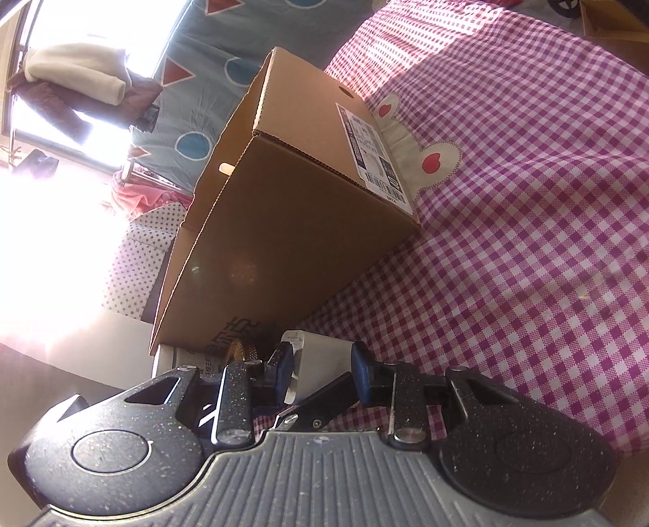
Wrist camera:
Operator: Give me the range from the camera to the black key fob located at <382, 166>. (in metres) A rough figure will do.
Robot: no black key fob in this image
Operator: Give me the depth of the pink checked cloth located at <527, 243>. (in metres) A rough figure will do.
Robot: 0.11 m
